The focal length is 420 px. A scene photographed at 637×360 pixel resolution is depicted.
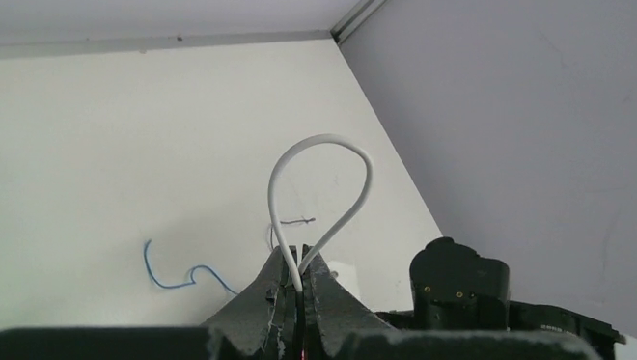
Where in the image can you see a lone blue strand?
(155, 281)

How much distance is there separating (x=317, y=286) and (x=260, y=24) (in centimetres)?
65.0

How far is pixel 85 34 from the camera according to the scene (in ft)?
1.59

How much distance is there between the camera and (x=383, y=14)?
0.79 metres

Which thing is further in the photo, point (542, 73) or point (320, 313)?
point (542, 73)

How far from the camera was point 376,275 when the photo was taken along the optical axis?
2.055 feet

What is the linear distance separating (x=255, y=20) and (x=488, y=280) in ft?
1.75

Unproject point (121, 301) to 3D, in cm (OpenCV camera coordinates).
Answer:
(-19.5, 12.0, 39.5)

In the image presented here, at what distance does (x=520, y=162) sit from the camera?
2.351 feet

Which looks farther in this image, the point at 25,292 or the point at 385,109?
the point at 385,109

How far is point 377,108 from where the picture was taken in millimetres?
849

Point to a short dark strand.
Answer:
(297, 221)

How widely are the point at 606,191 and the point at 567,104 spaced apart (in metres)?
0.15

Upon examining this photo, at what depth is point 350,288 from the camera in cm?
58.4

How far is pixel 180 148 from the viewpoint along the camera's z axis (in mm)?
512

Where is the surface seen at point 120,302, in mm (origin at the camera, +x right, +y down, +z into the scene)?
(-195, 120, 394)

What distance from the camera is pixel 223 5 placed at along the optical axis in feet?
1.90

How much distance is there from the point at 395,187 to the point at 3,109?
578 mm

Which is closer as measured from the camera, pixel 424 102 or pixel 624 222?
pixel 624 222
